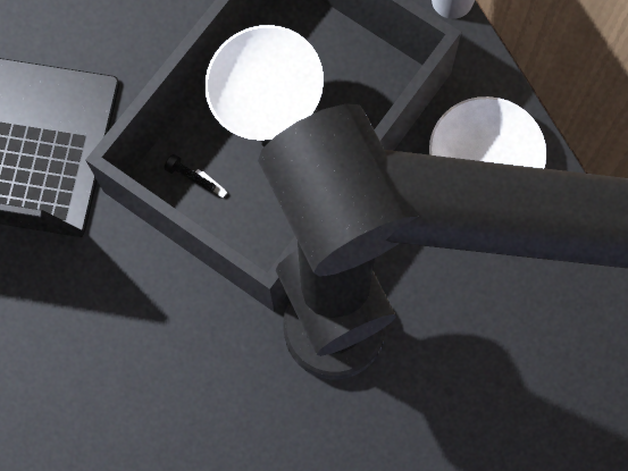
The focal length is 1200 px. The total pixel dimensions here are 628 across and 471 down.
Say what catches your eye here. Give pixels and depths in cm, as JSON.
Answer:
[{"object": "bowl", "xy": [264, 82], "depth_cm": 143.3}, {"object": "bolt", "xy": [190, 174], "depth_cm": 146.6}]

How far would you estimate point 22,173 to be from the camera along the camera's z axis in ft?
4.846

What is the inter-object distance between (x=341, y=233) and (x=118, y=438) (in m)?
0.633

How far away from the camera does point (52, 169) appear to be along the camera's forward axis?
58.19 inches

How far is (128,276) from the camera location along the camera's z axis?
1453 mm

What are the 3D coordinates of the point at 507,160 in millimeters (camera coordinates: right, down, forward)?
(238, -93, 1485)

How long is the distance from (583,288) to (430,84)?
0.306 meters

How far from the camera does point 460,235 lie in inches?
35.49

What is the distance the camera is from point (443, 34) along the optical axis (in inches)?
55.53

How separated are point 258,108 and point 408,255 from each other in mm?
253

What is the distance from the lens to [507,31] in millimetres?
2351

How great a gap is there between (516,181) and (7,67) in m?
0.834

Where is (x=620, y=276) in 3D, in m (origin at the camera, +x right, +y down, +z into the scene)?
(0.369, 0.049, 1.448)

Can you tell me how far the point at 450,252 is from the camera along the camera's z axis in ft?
4.782

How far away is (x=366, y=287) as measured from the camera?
3.733ft
